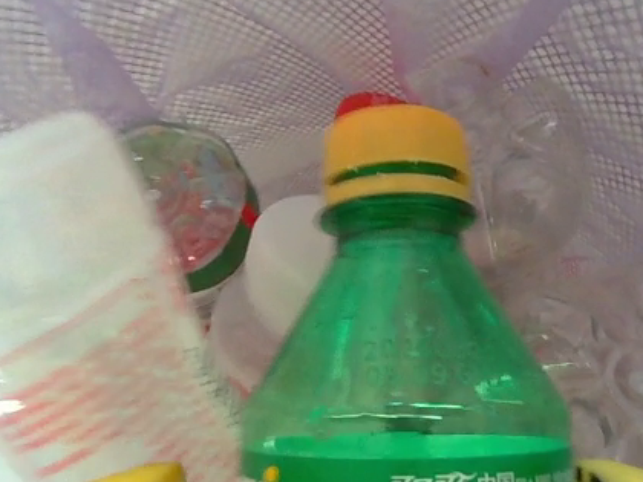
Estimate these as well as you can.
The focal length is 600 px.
The depth of the spot at (83, 23) is 165 mm.
Comparing how far the spot at (360, 126) and the spot at (325, 20) are from the camera, the nearer is the spot at (360, 126).
The spot at (391, 364) sits 94 mm from the camera.
The spot at (360, 126) and the spot at (372, 225) sit about 20 mm from each other.
In this image, the spot at (473, 11) is behind the spot at (320, 386) by roughly 54 mm.
